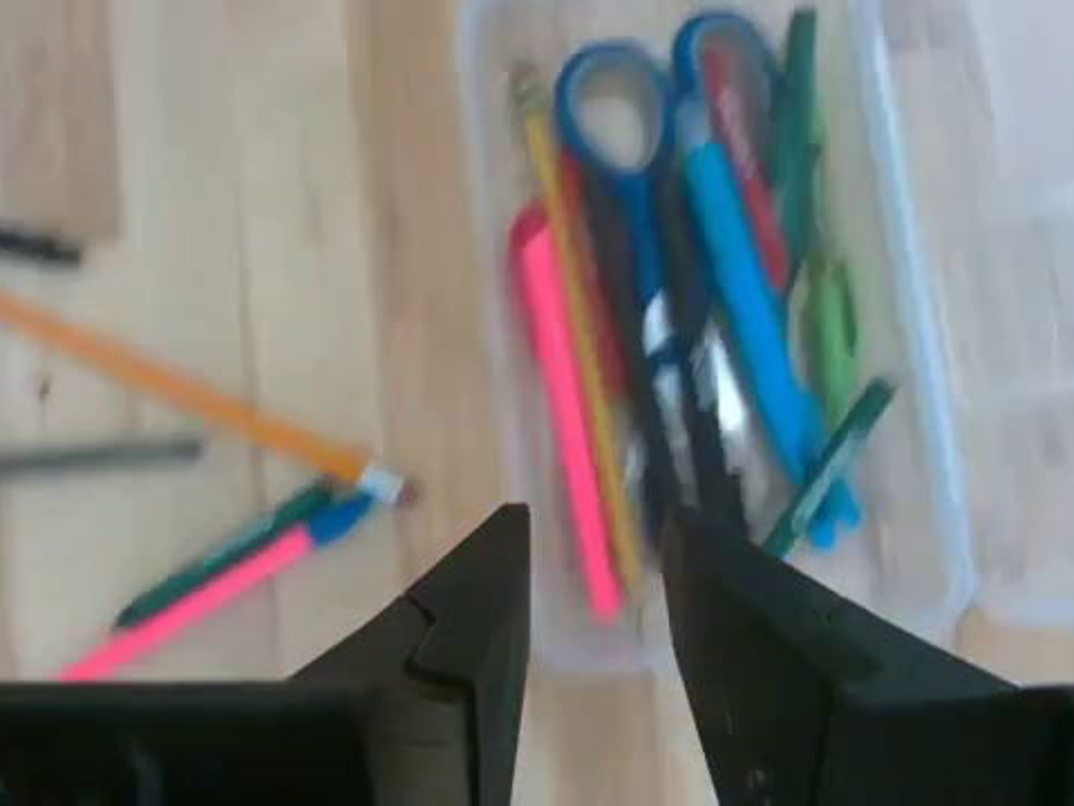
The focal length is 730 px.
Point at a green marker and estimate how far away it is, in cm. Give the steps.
Location: (309, 502)
Edge pixels: (114, 627), (331, 487)
Size in pixels = √((331 − 114)² + (627 − 487)²) = 258 px
Physical size ≈ 8.8 cm
Depth = focal length × physical size ÷ size in pixels = 730 × 8.8 ÷ 258 = 24.9 cm
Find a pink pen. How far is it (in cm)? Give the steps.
Location: (533, 245)
Edge pixels: (524, 210), (606, 621)
Size in pixels = √((606 − 524)² + (621 − 210)²) = 419 px
Physical size ≈ 13.9 cm
Depth = focal length × physical size ÷ size in pixels = 730 × 13.9 ÷ 419 = 24.2 cm
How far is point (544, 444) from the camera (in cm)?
24.6
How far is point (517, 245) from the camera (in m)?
0.243
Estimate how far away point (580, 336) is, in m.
0.238
